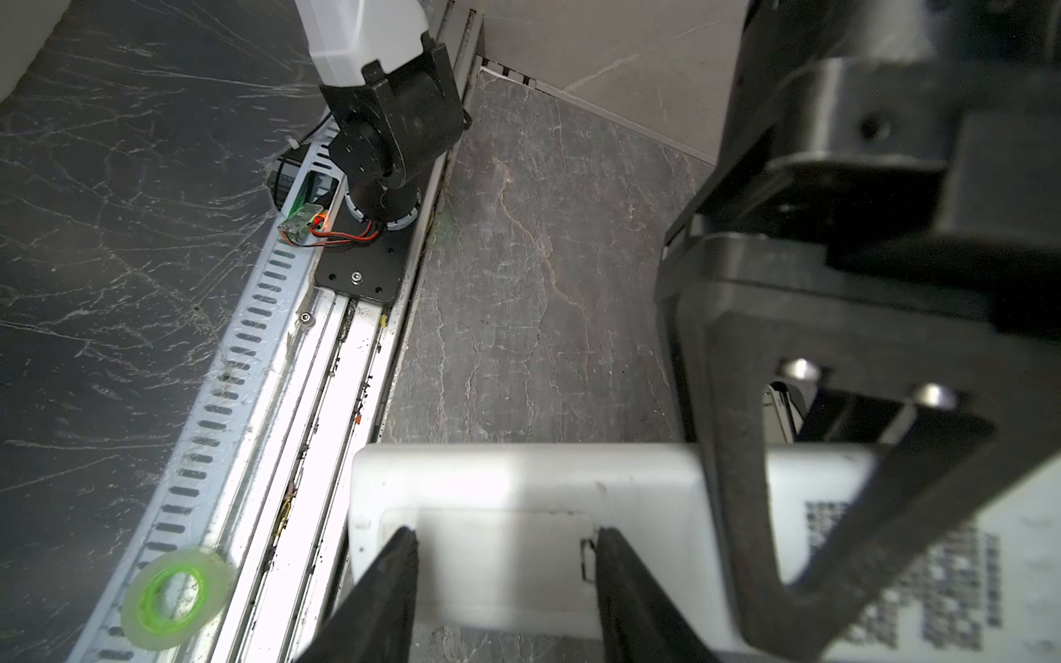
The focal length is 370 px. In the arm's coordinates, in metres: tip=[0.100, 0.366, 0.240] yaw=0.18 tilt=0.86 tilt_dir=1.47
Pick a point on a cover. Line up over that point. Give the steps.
Cover: pixel (504, 568)
Going straight down, the gripper lands at: (497, 541)
Offset right in the picture ≈ 0.003 m
Offset up in the picture ≈ -0.007 m
Picture right, in the arm's axes = (cos(yaw), sin(yaw)) = (cos(0.18), sin(0.18)) = (0.984, 0.179)
Picture up, in the arm's axes = (-sin(yaw), cos(yaw)) = (-0.179, 0.984)
Move = offset right × picture right + offset up × picture up = 0.003 × (0.984, 0.179) + (-0.007) × (-0.179, 0.984) = (0.004, -0.006) m
Target = tip + move = (0.100, 0.366) + (0.004, -0.006) = (0.104, 0.360) m
Length of the move = √(0.004² + (-0.006)²) = 0.007 m
Lined up to begin with (within 0.02 m)? 0.007 < 0.02, so yes
